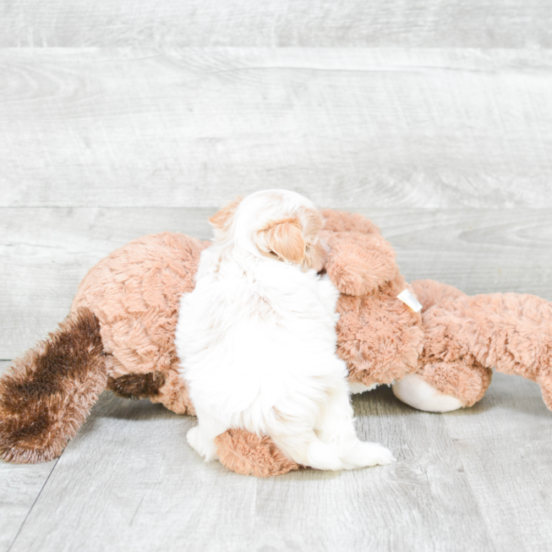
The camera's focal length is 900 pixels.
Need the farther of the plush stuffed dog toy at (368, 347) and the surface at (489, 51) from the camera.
surface at (489, 51)

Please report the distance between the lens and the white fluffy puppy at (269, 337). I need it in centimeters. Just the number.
74.5

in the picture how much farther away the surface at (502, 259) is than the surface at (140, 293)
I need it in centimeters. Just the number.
16.4

